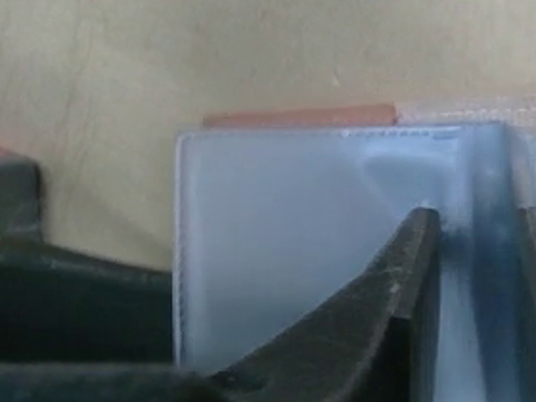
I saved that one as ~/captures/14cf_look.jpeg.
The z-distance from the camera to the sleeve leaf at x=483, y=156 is 14.8 cm.
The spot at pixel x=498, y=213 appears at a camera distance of 14.7 cm.
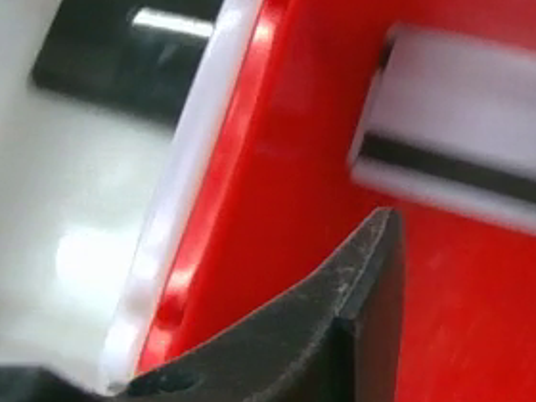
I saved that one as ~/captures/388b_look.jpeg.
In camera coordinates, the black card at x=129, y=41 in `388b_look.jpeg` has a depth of 32.4 cm.
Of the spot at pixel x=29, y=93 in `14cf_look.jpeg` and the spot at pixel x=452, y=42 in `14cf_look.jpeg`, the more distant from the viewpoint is the spot at pixel x=29, y=93 in `14cf_look.jpeg`.
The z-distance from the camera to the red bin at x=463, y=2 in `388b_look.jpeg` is 25.9 cm.
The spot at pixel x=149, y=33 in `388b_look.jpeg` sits 32.2 cm from the camera.
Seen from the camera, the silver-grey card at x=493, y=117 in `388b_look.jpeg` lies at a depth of 28.5 cm.
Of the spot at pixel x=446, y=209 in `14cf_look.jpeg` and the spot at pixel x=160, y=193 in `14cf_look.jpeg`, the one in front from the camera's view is the spot at pixel x=446, y=209 in `14cf_look.jpeg`.
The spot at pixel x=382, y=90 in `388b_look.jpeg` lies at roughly 29.8 cm from the camera.
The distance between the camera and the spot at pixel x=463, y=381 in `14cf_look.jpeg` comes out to 15.4 cm.
